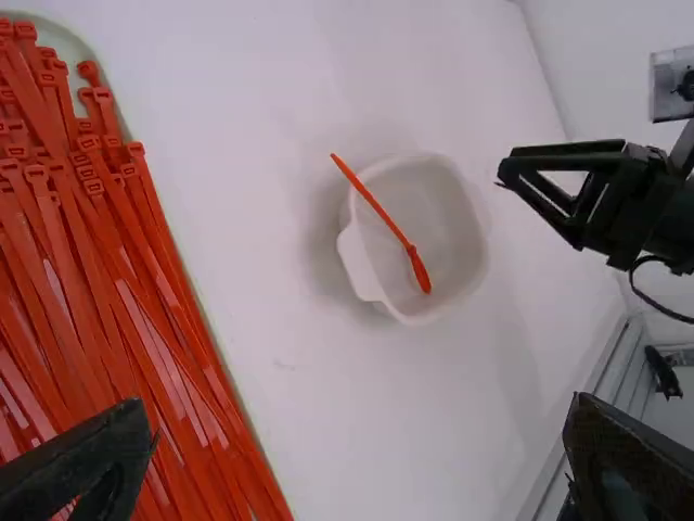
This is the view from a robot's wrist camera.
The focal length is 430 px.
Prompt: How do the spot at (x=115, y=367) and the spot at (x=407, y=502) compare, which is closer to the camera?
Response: The spot at (x=115, y=367)

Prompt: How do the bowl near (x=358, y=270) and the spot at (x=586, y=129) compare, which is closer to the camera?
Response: The bowl near (x=358, y=270)

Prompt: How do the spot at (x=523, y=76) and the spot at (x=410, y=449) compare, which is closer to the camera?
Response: The spot at (x=410, y=449)

